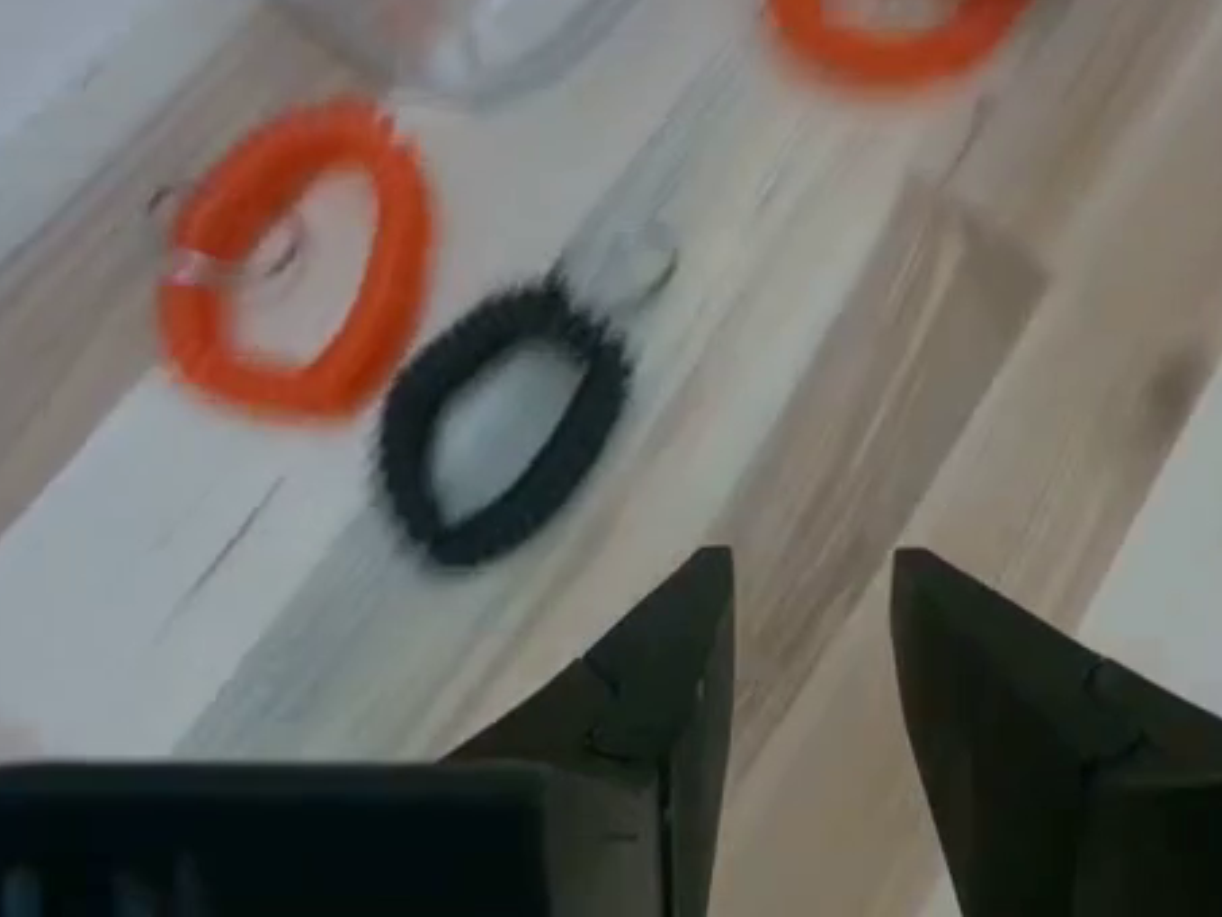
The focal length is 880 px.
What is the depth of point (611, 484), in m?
0.168
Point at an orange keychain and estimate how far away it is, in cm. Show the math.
Pixel: (335, 136)
Edges: (279, 417), (313, 109)
Size in pixels = sqrt((313 - 279)^2 + (417 - 109)^2) = 310 px
True size: about 5.8 cm
Depth = focal length * true size / size in pixels = 880 * 5.8 / 310 = 16.5 cm
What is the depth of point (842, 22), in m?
0.186
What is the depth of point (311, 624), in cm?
15.4
